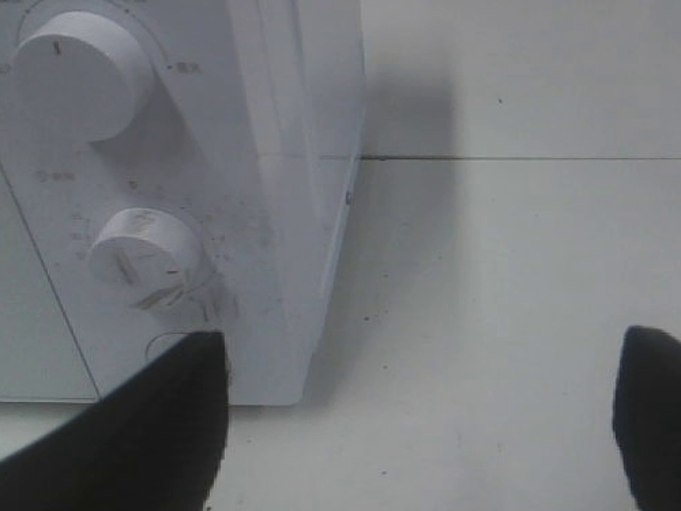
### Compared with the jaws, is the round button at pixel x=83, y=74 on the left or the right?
Left

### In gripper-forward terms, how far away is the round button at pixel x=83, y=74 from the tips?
Roughly 0.106 m

